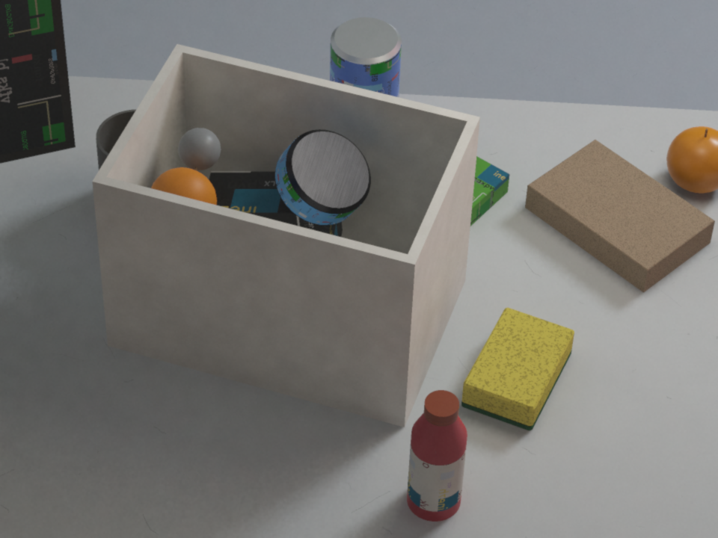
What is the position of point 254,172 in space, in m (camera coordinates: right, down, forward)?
(-0.100, -0.092, 1.983)

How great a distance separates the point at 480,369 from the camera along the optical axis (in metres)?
1.948

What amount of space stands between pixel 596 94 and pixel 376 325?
5.136ft

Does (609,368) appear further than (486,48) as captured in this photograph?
No

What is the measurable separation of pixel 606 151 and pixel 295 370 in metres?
0.445

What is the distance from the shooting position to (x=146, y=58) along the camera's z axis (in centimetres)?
337.1

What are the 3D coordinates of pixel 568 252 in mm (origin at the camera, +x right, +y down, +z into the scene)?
(211, -16, 2103)

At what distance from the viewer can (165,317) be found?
194.2 centimetres

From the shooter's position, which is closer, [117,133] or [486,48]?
[117,133]

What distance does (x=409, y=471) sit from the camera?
6.055 feet

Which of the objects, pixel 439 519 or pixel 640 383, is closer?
pixel 439 519

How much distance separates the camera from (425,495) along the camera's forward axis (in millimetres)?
1841

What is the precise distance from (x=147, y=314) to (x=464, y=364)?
0.307m

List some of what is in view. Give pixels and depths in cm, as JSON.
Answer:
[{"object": "box", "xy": [619, 215], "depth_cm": 209.4}, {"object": "bottle", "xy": [437, 459], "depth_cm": 180.1}]

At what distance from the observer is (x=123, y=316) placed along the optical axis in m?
1.962

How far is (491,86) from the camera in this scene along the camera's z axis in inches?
131.72

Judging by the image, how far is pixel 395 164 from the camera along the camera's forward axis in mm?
1977

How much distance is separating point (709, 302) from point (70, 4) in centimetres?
169.5
